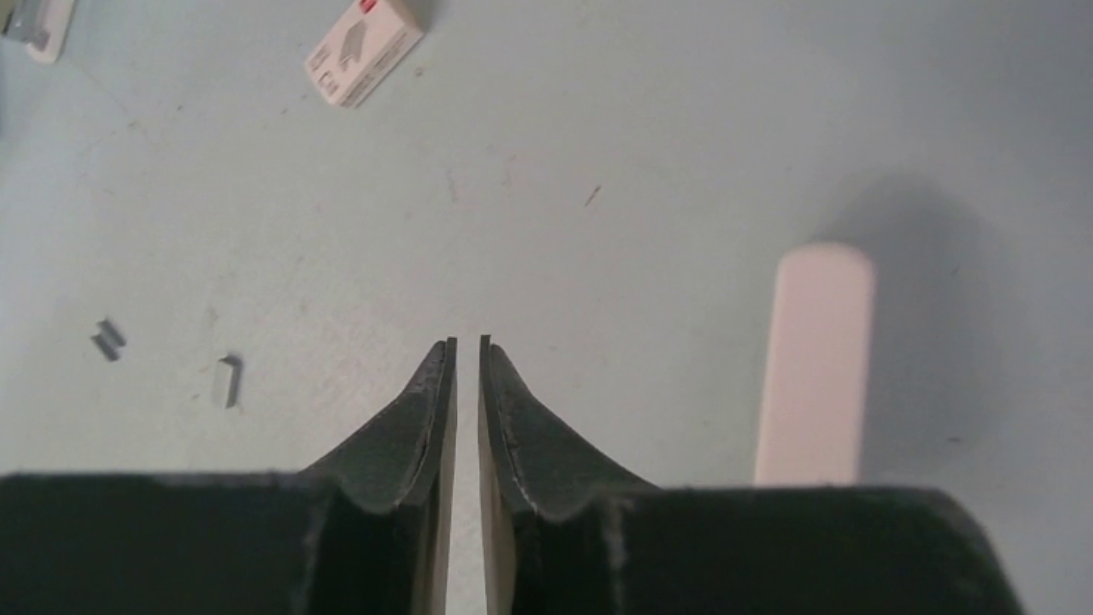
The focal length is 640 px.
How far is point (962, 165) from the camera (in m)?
0.209
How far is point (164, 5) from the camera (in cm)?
38.1
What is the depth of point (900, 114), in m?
0.216
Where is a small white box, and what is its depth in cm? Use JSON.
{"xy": [373, 34], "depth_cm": 29.0}
